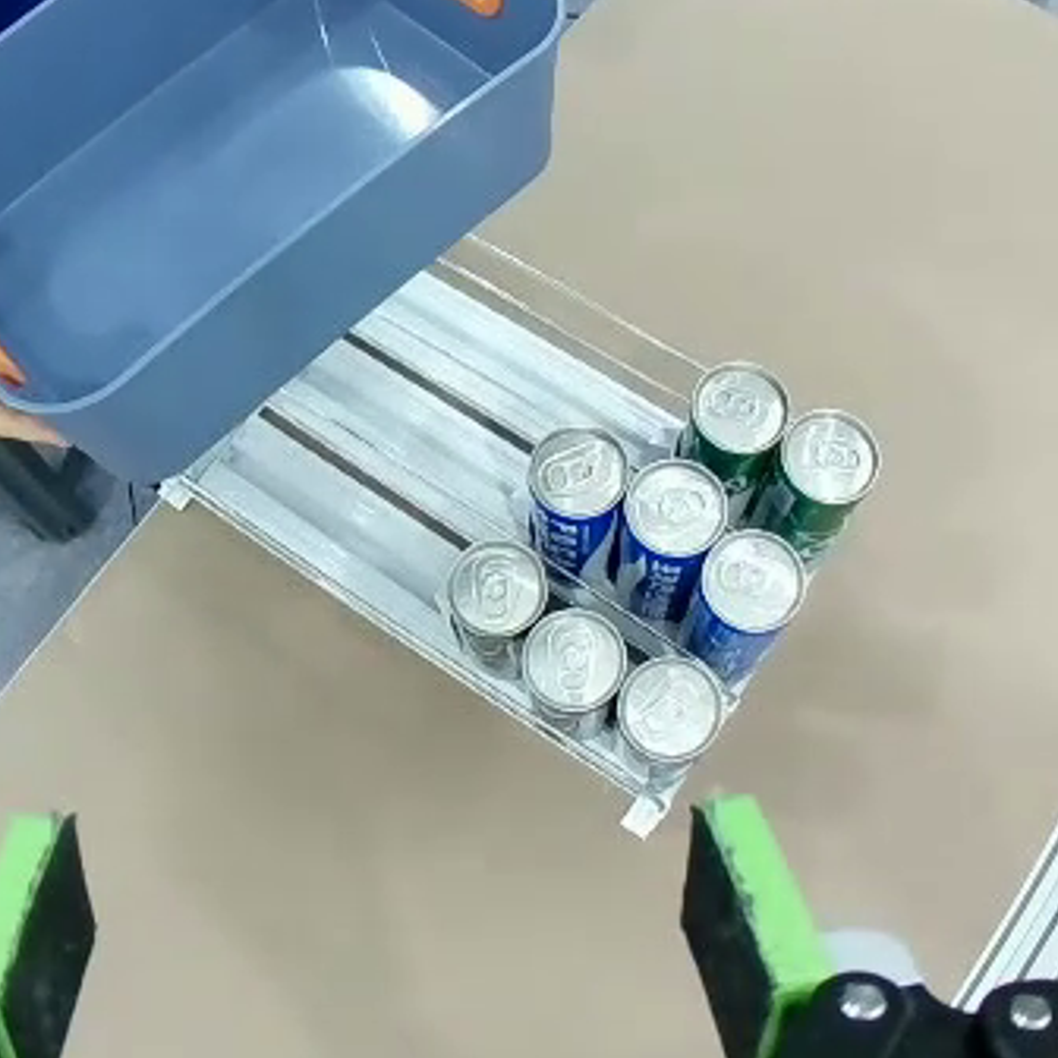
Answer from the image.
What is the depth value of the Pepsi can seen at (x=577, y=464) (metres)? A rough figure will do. about 0.57 m
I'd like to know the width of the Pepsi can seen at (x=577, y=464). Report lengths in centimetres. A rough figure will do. about 4 cm
